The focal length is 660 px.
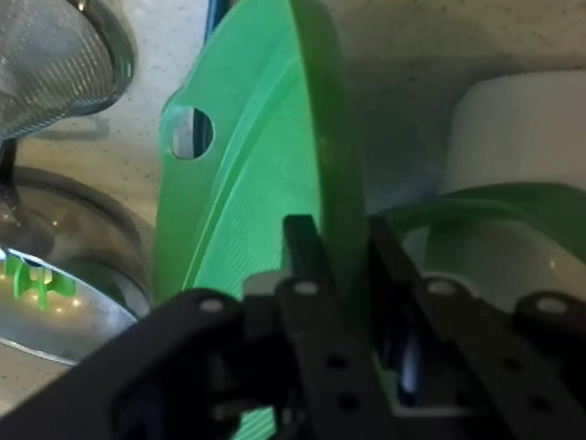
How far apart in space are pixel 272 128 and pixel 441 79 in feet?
0.33

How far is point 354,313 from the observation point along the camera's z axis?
0.15 metres

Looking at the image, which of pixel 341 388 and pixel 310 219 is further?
pixel 310 219

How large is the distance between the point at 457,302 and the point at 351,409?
0.155 ft

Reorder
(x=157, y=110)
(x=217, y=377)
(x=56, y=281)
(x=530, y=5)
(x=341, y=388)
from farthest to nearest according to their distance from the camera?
(x=56, y=281), (x=157, y=110), (x=530, y=5), (x=217, y=377), (x=341, y=388)

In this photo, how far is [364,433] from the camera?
3.35 inches

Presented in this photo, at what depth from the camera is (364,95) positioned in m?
0.30

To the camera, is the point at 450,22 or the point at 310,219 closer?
the point at 310,219

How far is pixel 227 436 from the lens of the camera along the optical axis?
12.4 centimetres

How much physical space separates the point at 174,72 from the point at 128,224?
0.15 metres

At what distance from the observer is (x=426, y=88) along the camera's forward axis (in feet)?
0.94

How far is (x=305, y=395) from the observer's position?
0.09 meters

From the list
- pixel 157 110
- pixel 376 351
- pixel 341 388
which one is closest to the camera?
pixel 341 388

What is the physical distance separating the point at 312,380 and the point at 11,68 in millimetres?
234

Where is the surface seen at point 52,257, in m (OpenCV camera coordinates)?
(-0.136, 0.021, 0.361)

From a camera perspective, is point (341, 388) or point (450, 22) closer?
point (341, 388)

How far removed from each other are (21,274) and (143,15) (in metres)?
0.24

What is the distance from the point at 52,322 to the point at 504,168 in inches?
14.19

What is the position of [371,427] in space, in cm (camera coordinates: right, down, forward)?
(1.0, 2.6, 8.7)

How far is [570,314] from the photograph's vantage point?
4.95 inches

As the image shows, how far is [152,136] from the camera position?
1.159 ft

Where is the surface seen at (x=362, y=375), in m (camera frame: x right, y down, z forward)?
(0.010, 0.022, 0.098)

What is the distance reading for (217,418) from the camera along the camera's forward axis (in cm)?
12.3
